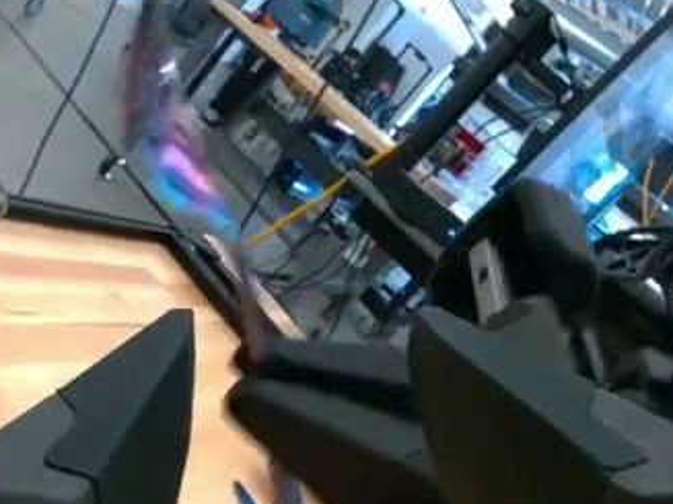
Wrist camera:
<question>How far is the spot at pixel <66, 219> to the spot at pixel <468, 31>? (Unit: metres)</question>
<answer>4.497</answer>
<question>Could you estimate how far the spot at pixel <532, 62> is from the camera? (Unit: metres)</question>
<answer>1.170</answer>
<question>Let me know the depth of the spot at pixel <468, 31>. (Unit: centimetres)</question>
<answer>475.1</answer>
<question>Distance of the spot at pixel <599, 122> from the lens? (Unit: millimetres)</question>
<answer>1025</answer>
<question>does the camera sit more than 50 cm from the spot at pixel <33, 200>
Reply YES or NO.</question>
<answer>YES</answer>
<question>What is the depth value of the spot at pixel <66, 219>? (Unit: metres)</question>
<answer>0.689</answer>
